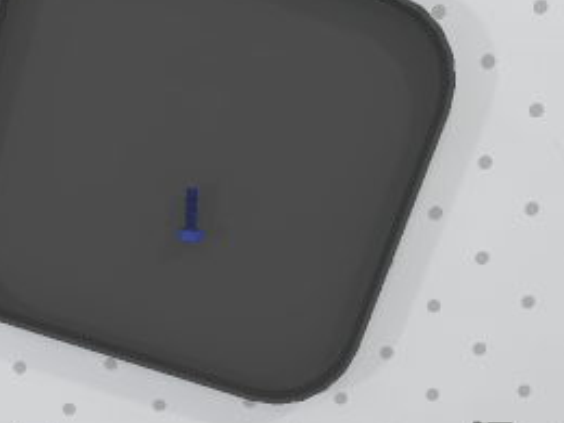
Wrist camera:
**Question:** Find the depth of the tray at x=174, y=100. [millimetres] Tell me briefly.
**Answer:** Roughly 328 millimeters from the viewpoint.

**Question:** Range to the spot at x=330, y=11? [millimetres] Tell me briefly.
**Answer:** 331 millimeters.

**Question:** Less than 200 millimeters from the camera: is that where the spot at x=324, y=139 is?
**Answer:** No

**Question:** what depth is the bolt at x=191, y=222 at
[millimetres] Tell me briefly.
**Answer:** Estimated at 327 millimeters.

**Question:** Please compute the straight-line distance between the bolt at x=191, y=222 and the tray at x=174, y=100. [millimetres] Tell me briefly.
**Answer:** I get 57 millimeters.

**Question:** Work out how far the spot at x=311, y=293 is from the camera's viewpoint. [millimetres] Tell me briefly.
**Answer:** I'd estimate 345 millimeters.

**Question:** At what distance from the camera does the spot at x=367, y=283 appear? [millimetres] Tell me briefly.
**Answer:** It's roughly 347 millimeters from the lens.

